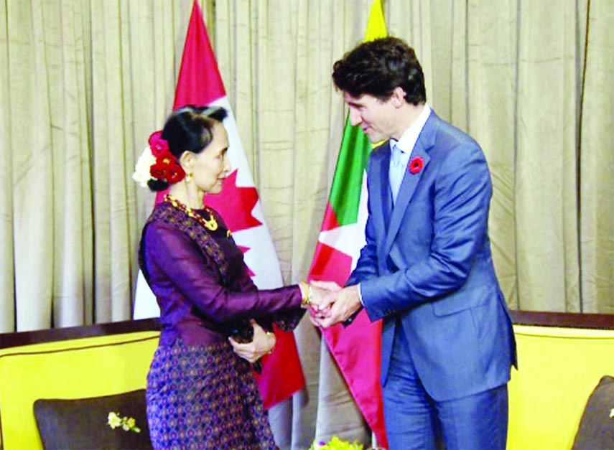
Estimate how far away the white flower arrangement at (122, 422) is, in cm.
272.1
